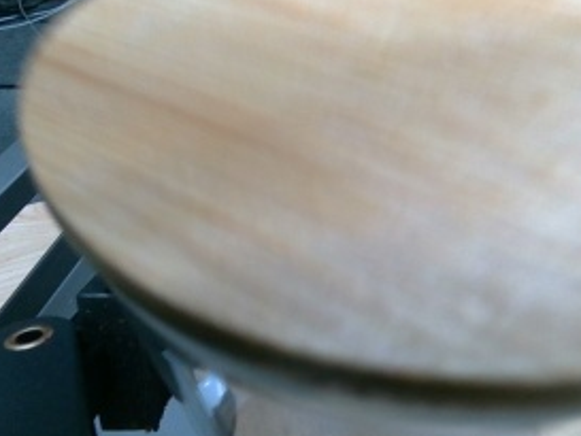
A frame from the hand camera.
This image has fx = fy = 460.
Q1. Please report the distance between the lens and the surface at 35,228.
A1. 34.6 cm.

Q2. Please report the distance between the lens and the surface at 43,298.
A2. 17.7 cm.

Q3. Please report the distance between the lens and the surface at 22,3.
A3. 166.2 cm.

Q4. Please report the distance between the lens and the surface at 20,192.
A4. 14.8 cm.

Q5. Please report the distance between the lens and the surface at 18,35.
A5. 159.3 cm.

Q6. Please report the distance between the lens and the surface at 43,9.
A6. 166.4 cm.

